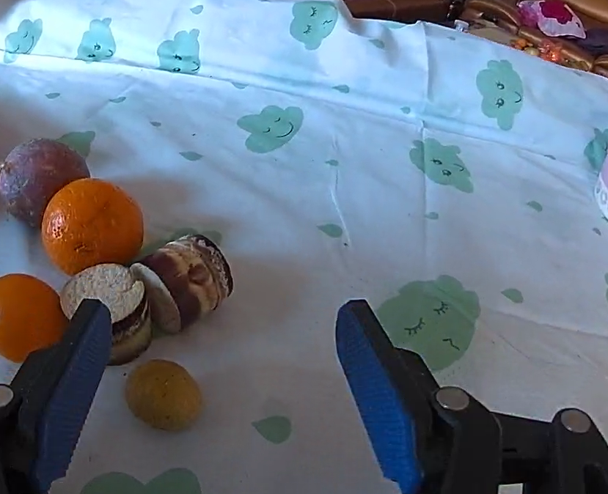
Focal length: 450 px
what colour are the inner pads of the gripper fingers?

blue

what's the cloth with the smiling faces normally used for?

covering a table

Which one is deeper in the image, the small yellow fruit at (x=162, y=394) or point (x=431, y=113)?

point (x=431, y=113)

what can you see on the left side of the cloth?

two oranges, a round purple fruit, two cut brown and white chunks, a small yellowish round thing

